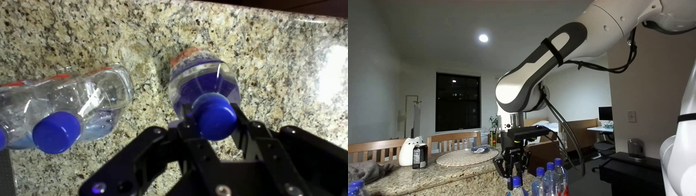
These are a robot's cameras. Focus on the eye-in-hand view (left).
Which has more distance from the camera: the surface at (77, 29) or the held bottle located at (205, 79)? -> The surface at (77, 29), it's more distant.
Depth to the surface at (106, 144), please. -> That's 0.359 meters.
Which would the camera see as farther away: the surface at (38, 152) or the surface at (313, 21)? -> The surface at (38, 152) is farther.
Check if the surface at (78, 92) is closer to camera than the surface at (301, 40). Answer yes or no. -> Yes.
